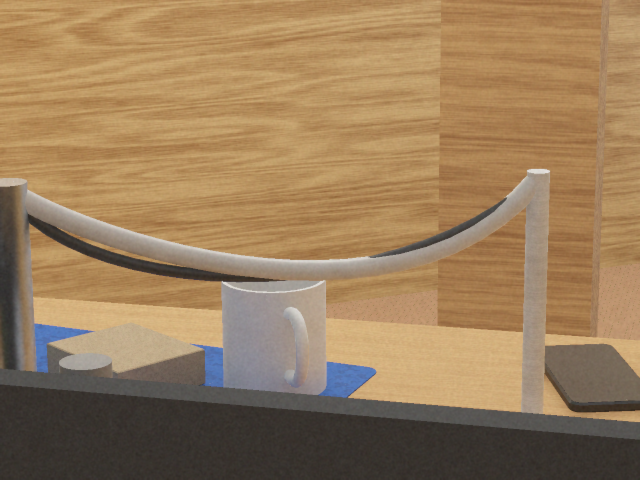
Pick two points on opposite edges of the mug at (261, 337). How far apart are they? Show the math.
Actual size ≈ 8.0 cm
Edge pixels: (223, 337), (325, 337)
Size in the image = 325 - 223 = 102 px
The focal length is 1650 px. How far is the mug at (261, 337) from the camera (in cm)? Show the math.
Depth = focal length · actual size / size in the image = 1650 · 8.0 / 102 = 129.4 cm
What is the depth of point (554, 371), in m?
1.335
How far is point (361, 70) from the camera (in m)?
4.077
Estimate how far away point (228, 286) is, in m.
1.283
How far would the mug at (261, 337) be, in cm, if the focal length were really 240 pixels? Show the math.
Depth = focal length · actual size / size in the image = 240 · 8.0 / 102 = 18.8 cm
